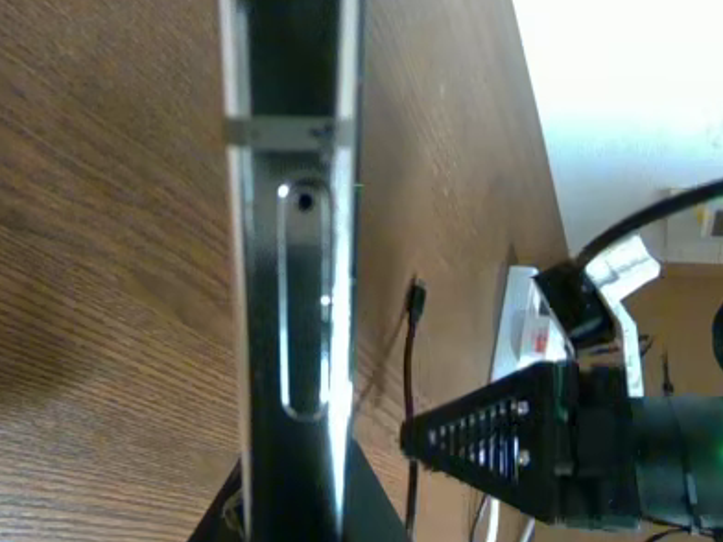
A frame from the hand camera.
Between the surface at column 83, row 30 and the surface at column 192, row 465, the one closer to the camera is the surface at column 83, row 30.
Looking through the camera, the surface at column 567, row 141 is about 769 millimetres away.
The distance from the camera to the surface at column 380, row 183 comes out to 339 millimetres.
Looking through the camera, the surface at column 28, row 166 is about 147 millimetres away.
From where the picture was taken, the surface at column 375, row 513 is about 69 millimetres away.
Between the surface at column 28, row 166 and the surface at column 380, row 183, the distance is 216 millimetres.
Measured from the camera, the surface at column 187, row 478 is 208 millimetres away.
